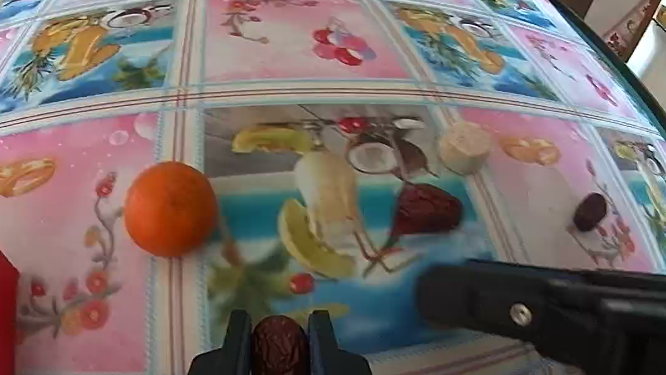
(1) Suppose the orange near x=172, y=207 gets bumped rightward in the photo. Does that move it toward the centre?
Solution: yes
(2) Is the strip of image to the left of the orange near x=172, y=207 narrower than the strip to its right?
Solution: yes
(3) Sweeping your gaze down the frame from its upper edge, which would you notice first, the orange near x=172, y=207 or the dark date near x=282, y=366?
Solution: the orange
(4) Moving your eyes upward from the bottom of the picture, which do you hit first: the dark date or the orange near x=172, y=207?
Solution: the dark date
